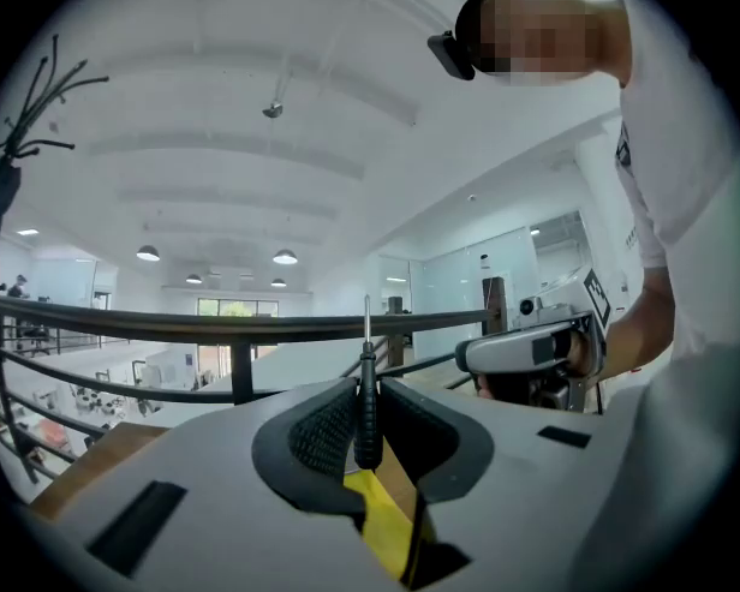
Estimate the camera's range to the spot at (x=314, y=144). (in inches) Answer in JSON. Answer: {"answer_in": 105.7}
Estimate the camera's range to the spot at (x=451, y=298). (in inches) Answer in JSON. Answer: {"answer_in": 177.4}
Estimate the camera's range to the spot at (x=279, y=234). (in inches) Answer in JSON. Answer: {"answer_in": 218.4}
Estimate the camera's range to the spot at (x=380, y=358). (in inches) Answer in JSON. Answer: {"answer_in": 114.5}
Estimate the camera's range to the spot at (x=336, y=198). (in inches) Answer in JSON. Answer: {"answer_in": 169.9}
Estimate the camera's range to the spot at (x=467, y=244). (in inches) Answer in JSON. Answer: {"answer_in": 157.4}
